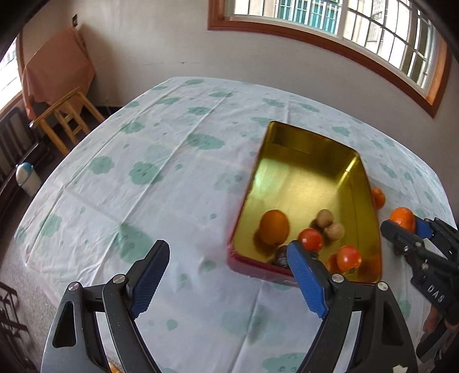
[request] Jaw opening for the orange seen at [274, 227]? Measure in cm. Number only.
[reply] 3.3
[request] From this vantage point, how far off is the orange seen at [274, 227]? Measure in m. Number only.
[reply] 0.175
